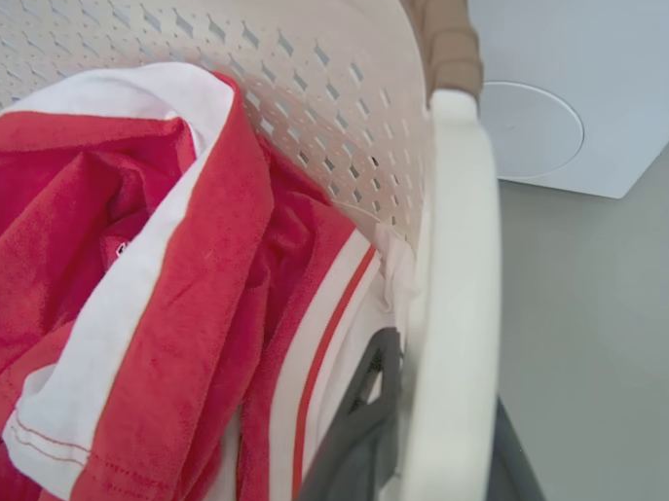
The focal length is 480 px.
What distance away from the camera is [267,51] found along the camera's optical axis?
16.1cm

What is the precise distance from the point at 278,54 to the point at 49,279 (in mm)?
99

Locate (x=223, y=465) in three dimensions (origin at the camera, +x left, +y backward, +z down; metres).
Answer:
(0.033, -0.144, 0.064)

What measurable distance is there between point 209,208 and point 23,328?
3.31 inches

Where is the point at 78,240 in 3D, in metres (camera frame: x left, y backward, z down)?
(0.079, -0.165, -0.002)

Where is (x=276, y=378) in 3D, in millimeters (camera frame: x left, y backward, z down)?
(17, -146, 39)

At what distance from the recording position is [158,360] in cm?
11.4

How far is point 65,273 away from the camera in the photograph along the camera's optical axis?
0.17 meters

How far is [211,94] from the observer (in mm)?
146

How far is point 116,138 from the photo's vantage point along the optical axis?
0.522 feet

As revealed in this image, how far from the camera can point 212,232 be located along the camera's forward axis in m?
0.13

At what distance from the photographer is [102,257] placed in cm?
17.0

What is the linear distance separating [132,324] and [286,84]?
0.09m

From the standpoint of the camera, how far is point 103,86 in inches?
6.41

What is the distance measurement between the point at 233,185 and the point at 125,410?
59 mm

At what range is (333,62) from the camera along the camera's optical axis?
149 mm
